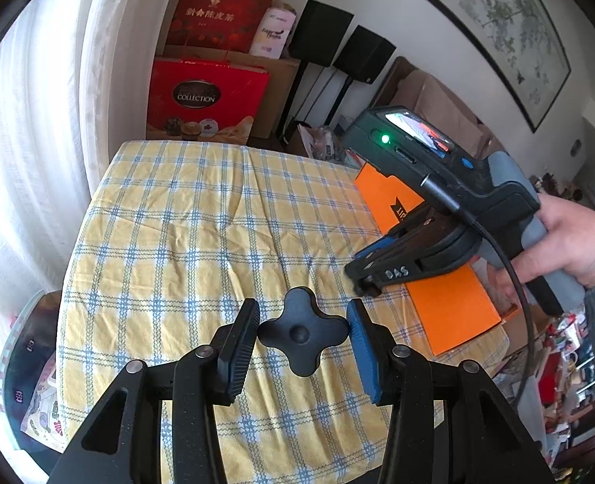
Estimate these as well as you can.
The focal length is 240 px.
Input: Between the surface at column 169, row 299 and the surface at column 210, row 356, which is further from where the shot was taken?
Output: Out of the surface at column 210, row 356 and the surface at column 169, row 299, the one further from the camera is the surface at column 169, row 299.
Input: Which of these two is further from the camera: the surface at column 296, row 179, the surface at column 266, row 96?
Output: Of the surface at column 296, row 179 and the surface at column 266, row 96, the one sitting further away is the surface at column 266, row 96.
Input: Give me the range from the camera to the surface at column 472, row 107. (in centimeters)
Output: The surface at column 472, row 107 appears at a camera distance of 93.3 cm.
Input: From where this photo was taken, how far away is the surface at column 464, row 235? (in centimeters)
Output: The surface at column 464, row 235 is at a depth of 12.2 cm.
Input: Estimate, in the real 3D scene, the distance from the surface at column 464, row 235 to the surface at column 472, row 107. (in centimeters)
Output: Between the surface at column 464, row 235 and the surface at column 472, row 107, the distance is 142.6 cm.
